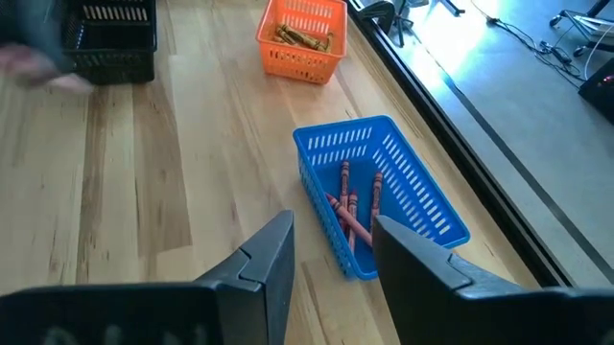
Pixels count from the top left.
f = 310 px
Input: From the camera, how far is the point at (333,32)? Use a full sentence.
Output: From the lens, the point at (333,32) is about 49 centimeters away.
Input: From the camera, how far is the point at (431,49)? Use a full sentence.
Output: From the lens, the point at (431,49) is about 229 centimeters away.
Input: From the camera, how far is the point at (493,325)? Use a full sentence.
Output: From the lens, the point at (493,325) is about 5 centimeters away.
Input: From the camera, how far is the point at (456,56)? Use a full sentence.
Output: From the lens, the point at (456,56) is about 229 centimeters away.
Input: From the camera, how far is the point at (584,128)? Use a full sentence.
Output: From the lens, the point at (584,128) is about 203 centimeters away.
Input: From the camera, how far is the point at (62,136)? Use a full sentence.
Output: From the lens, the point at (62,136) is about 31 centimeters away.
